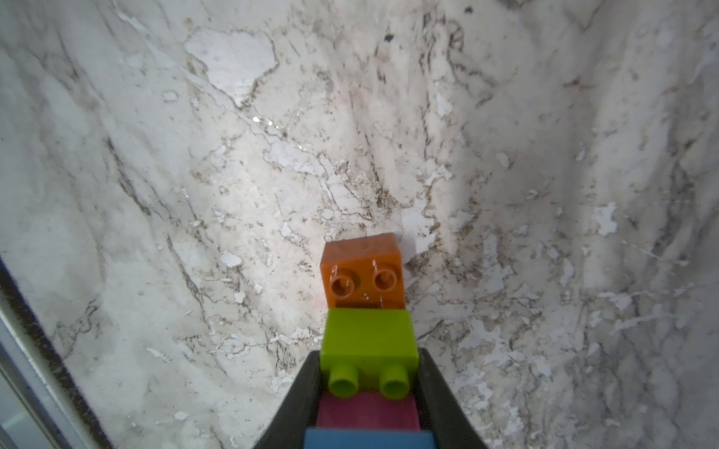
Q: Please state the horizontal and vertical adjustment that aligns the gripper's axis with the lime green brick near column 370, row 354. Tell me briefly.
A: Slide 0.1 inches right and 0.6 inches up.
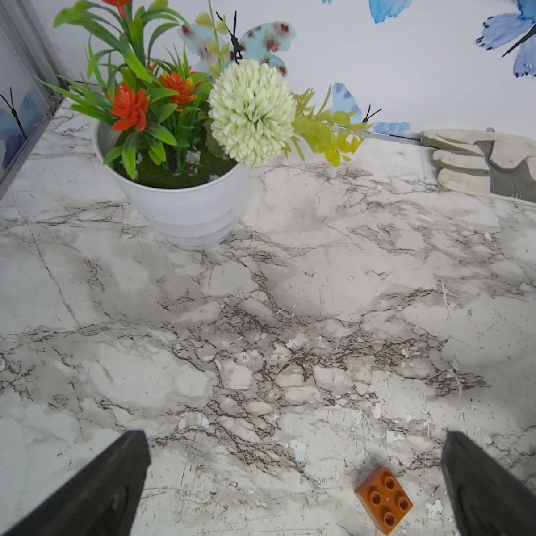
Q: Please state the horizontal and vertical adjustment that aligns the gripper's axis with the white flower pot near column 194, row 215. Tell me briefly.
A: Slide 3.2 inches left and 0.5 inches up.
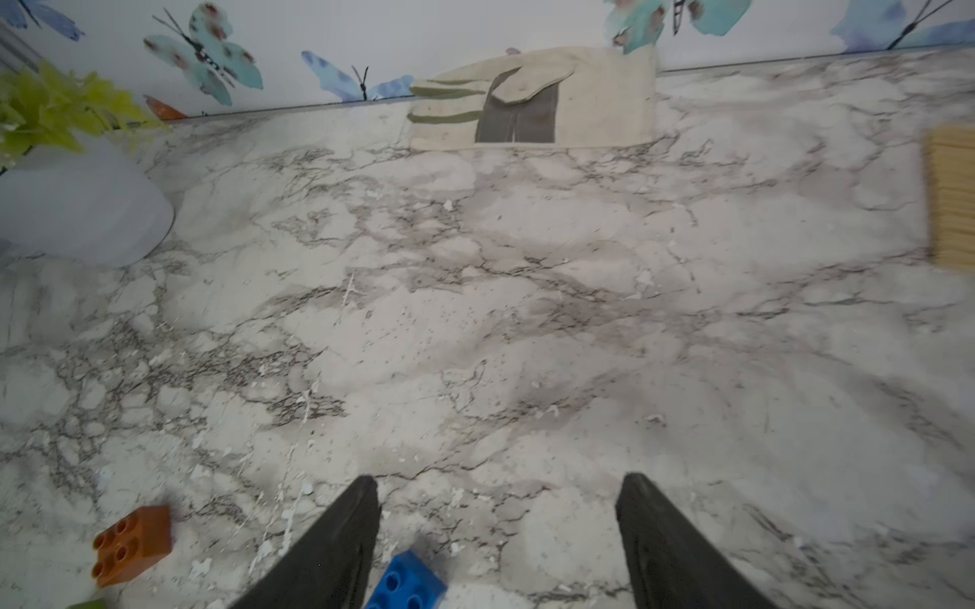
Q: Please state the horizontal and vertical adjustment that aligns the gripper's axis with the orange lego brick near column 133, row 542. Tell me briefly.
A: Slide 9.2 inches left and 5.6 inches down.
